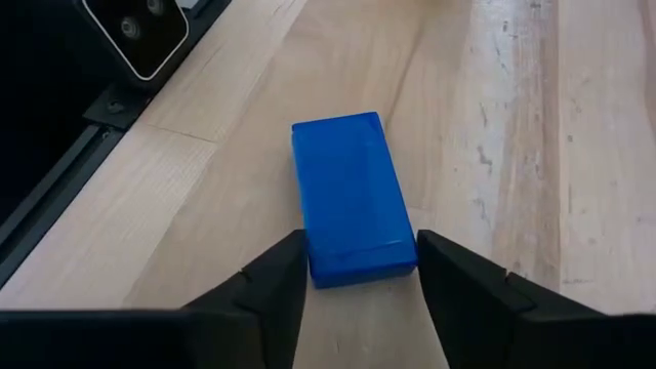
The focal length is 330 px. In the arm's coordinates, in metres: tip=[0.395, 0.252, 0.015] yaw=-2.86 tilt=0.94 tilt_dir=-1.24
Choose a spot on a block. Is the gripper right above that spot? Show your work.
Block: pixel (354, 195)
Where the gripper would land: (362, 243)
Gap right in the image ≈ -0.003 m
Gap up in the image ≈ 0.012 m
Image right, in the arm's axes = (cos(yaw), sin(yaw)) = (cos(-2.86), sin(-2.86)) = (-0.961, -0.278)
Image up, in the arm's axes = (-sin(yaw), cos(yaw)) = (0.278, -0.961)
Move = gap right · image right + gap up · image up = -0.003 · (-0.961, -0.278) + 0.012 · (0.278, -0.961) = (0.006, -0.011) m
Target = tip + move = (0.395, 0.252) + (0.006, -0.011) = (0.401, 0.241) m
Distance to move = √(0.006² + (-0.011)²) = 0.013 m
Lined up (within 0.02 m)? 0.013 < 0.02, so yes
